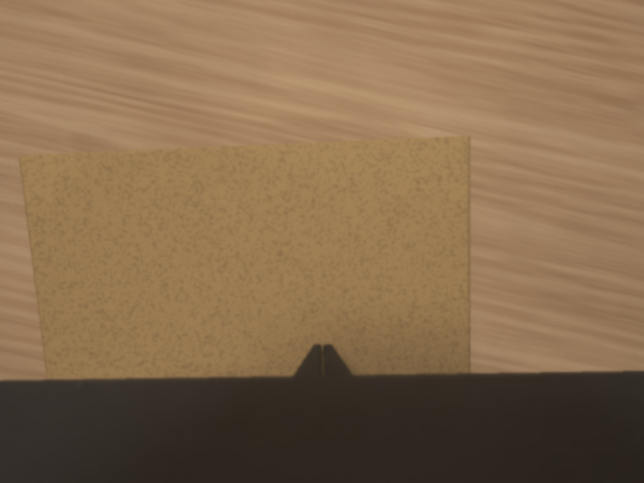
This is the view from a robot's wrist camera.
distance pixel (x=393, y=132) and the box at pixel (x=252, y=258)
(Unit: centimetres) 10.0cm.
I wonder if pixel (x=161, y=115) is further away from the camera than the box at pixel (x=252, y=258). Yes.
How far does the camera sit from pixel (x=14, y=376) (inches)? 9.6in.
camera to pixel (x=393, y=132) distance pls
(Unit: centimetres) 22.8cm.
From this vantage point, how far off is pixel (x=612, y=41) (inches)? 8.7in.
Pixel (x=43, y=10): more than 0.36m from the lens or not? No.
